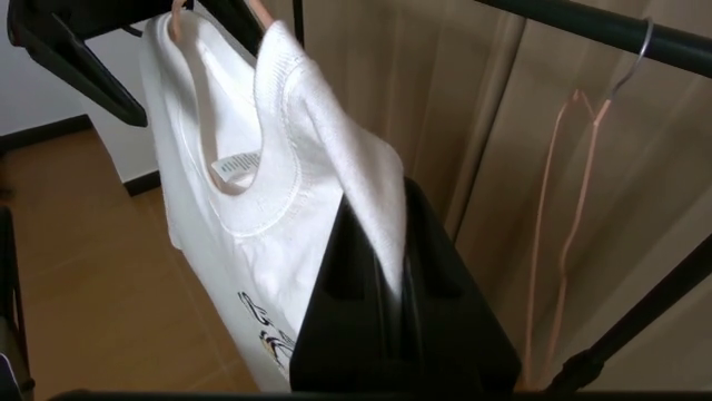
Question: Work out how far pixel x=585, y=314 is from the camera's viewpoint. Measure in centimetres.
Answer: Approx. 92.5 centimetres.

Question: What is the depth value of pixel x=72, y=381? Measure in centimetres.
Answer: Approx. 120.8 centimetres.

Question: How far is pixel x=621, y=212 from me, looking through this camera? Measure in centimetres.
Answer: Approx. 71.8 centimetres.

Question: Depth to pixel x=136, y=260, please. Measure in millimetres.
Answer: Approx. 1589 millimetres.

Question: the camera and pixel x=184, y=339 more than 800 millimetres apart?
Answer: Yes.

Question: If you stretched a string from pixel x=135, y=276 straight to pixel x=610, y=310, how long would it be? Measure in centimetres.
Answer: Approx. 170.4 centimetres.

